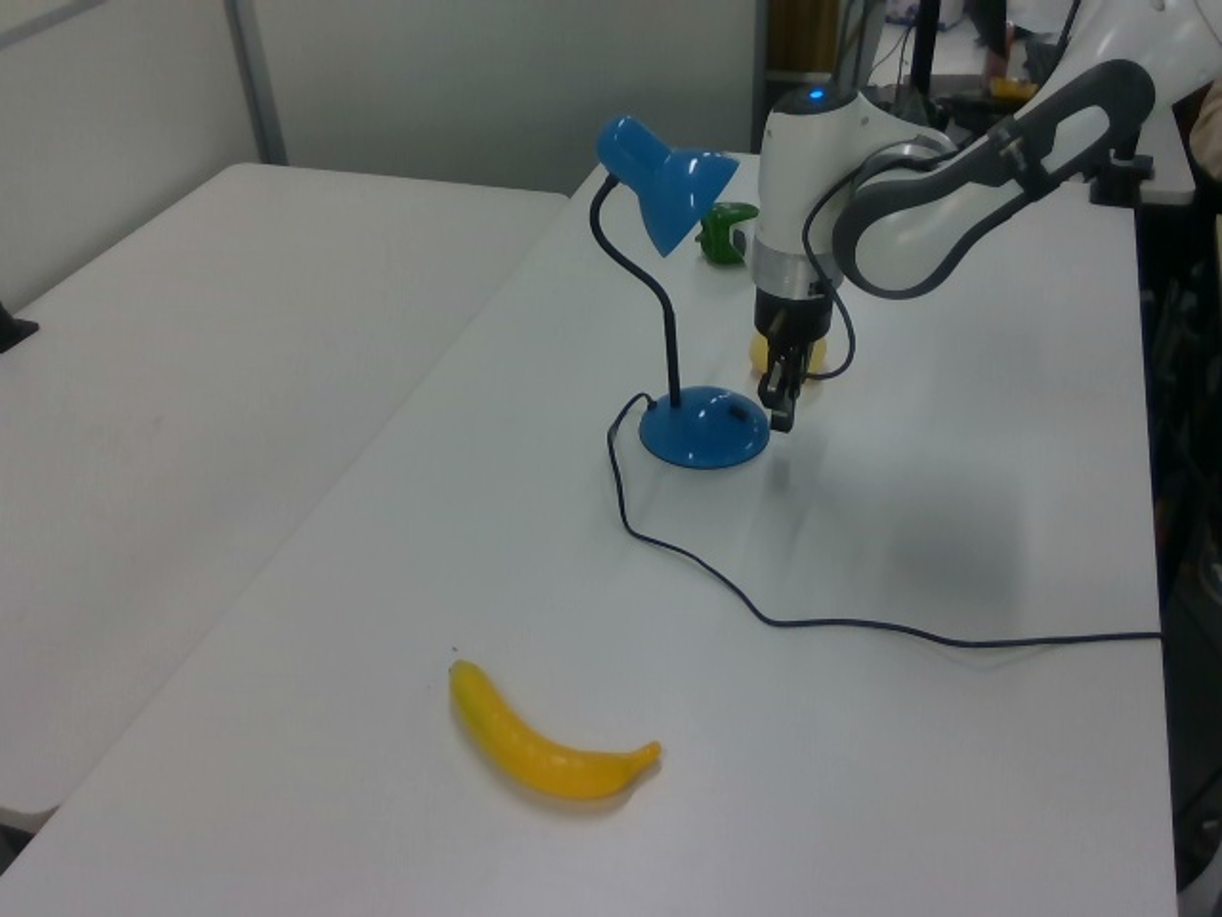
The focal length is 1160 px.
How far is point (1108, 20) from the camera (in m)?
0.851
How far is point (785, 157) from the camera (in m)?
0.988
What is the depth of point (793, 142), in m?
0.978
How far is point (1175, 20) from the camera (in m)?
0.831
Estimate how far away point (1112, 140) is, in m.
0.859
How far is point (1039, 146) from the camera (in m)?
0.865
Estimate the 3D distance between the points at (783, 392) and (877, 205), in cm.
24.4
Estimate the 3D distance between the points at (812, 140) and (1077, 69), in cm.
21.2
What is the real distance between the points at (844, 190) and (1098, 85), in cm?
22.8
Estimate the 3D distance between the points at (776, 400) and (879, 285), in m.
0.210
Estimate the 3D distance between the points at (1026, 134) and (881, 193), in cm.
11.3
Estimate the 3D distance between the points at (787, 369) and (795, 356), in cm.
2.0
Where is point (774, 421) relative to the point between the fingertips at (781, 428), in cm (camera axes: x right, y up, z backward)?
-1.1, 0.7, 2.0
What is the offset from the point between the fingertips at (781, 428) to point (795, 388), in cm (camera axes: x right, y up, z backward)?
0.5, 3.8, 5.8
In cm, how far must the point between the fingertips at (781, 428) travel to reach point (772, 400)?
8.5
